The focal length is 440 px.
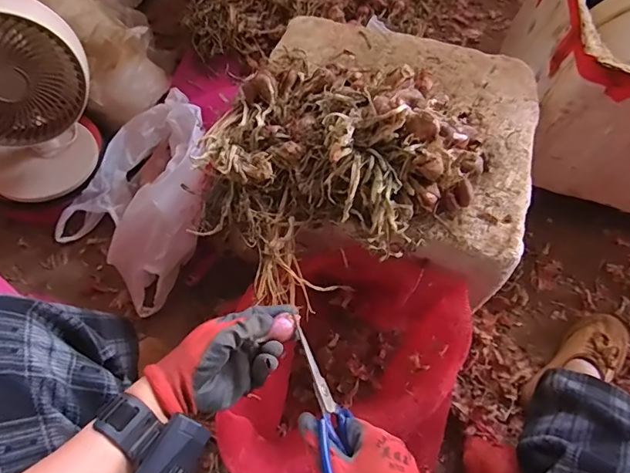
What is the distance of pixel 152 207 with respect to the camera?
0.768 metres

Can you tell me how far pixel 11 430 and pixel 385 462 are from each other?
0.315m

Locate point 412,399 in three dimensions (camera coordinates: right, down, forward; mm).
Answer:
(140, 232, 637)

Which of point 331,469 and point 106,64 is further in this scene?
point 106,64

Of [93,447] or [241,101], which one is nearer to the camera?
[93,447]

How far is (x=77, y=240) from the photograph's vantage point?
0.939 metres

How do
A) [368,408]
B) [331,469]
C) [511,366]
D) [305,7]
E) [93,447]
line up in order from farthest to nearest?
1. [305,7]
2. [511,366]
3. [368,408]
4. [331,469]
5. [93,447]

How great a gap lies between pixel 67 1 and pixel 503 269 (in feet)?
3.091

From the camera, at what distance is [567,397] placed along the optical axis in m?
0.628

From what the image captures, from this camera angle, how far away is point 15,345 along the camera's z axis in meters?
0.382

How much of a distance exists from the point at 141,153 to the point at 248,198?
0.508 m

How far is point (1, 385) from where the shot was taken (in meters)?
0.365

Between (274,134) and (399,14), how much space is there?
28.14 inches

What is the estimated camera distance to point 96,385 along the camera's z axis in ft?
1.398

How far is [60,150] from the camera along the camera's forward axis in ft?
3.000

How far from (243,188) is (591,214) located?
0.866 meters

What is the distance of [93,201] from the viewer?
3.085 feet

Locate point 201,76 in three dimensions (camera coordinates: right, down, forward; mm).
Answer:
(-287, -405, 1098)

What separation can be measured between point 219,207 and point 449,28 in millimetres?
1015

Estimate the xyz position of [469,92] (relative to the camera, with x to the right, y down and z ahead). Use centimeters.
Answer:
(25.8, -24.1, 73.0)

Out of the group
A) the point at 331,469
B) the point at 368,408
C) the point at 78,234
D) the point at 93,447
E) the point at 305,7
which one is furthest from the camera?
the point at 305,7

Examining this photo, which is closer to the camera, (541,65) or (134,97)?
(541,65)

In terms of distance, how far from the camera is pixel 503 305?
883mm
